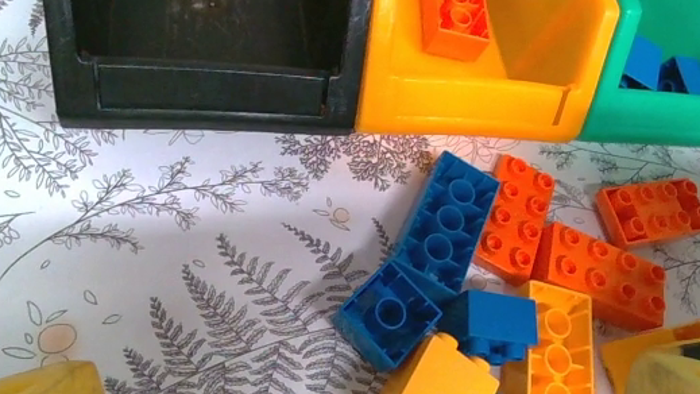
Suppose a bug flipped the camera feed horizontally. Would the blue lego at (390,316) then show up to the left or right of the red-orange lego at (623,284)?
right

If a finger tracing straight across the picture must touch the blue lego at (390,316) before the red-orange lego at (623,284), does it start from the right or left?
left

